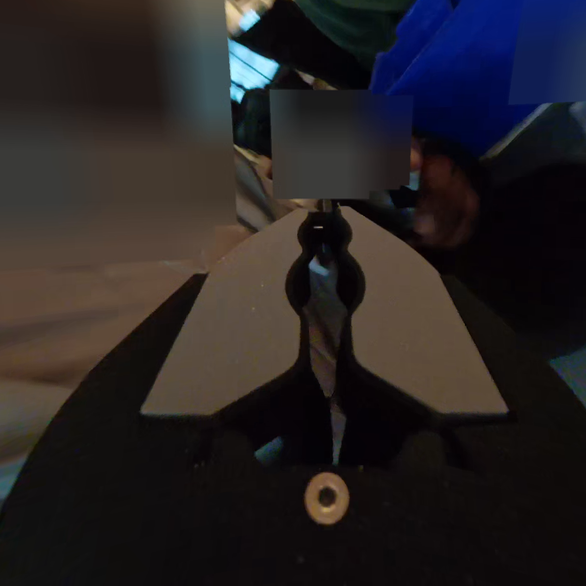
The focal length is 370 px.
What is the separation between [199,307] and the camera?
0.088m

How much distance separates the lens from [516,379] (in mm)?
68

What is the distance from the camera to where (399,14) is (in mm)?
709

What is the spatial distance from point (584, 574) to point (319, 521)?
3.1cm

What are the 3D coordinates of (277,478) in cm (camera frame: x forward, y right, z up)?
(5.6, -0.1, -2.5)

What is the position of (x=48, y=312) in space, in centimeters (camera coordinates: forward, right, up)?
(19.9, -11.7, -0.6)

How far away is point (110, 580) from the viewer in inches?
1.97

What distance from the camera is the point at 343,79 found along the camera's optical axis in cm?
89.1

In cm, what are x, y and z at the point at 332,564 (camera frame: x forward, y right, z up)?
(4.8, 0.5, -3.1)

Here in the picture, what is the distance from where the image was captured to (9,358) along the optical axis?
183mm

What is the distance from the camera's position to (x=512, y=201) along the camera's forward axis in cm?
22.6

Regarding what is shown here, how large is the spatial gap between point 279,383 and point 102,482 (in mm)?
29

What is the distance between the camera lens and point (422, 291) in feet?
0.283

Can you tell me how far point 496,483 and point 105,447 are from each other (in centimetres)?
6.0

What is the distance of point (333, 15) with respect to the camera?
2.504 ft

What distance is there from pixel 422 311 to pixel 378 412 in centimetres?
2.4
